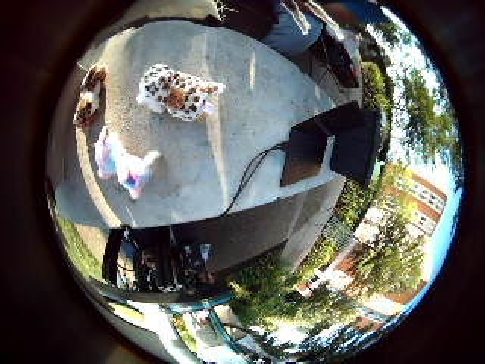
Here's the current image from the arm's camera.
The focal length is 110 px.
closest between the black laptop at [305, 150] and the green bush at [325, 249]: The black laptop.
